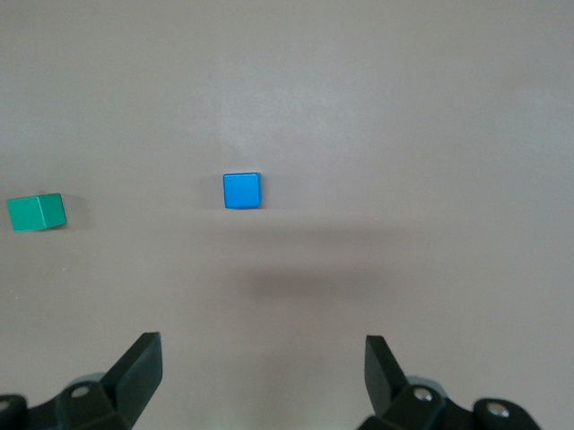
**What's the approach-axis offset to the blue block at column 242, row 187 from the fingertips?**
about 34.9 cm

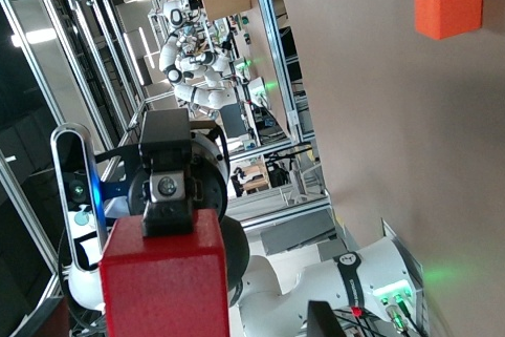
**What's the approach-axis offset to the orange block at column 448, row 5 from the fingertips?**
about 28.9 cm

